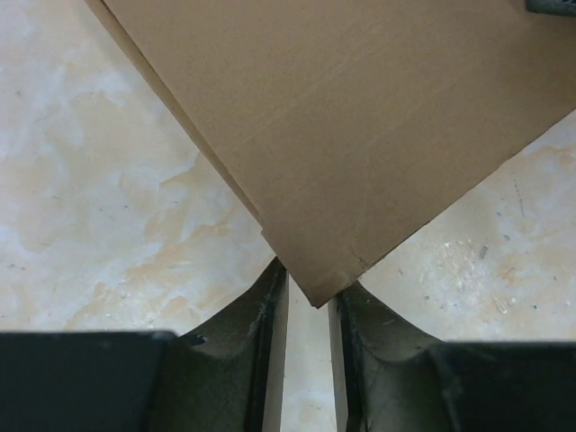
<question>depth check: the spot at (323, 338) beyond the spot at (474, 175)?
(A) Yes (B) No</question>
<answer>A</answer>
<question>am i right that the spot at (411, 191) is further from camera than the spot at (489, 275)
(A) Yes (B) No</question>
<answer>B</answer>
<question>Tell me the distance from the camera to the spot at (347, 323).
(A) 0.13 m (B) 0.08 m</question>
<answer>B</answer>
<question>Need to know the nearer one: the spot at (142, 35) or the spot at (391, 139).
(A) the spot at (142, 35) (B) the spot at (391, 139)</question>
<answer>B</answer>
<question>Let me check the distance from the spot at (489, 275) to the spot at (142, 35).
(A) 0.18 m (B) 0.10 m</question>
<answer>A</answer>
